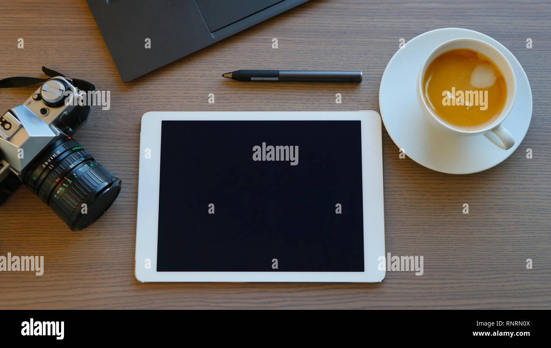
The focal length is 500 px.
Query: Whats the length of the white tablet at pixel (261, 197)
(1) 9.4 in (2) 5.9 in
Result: 1
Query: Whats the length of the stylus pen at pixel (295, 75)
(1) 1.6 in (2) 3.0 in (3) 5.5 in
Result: 3
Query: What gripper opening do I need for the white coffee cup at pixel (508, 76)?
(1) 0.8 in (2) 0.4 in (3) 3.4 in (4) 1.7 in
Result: 3
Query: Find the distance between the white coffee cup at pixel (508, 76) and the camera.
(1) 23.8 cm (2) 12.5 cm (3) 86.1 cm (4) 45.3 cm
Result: 4
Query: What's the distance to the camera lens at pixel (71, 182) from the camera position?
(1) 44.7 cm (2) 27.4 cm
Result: 1
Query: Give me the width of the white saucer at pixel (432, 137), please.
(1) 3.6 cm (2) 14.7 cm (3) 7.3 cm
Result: 2
